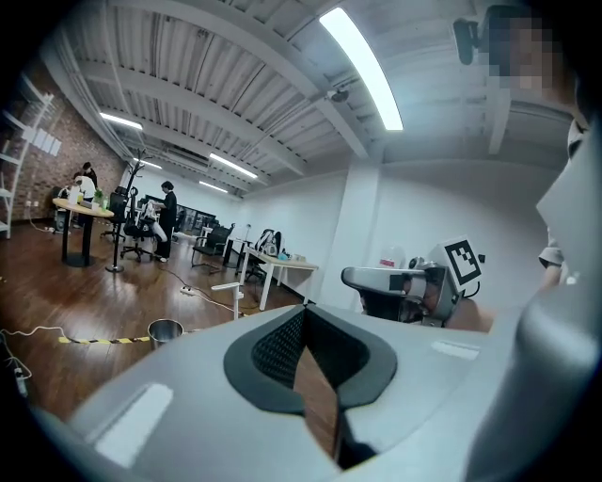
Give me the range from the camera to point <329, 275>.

It's 2.11 m away.

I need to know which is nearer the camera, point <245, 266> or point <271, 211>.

Closer: point <245, 266>

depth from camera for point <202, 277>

Approximately 2.29 m.

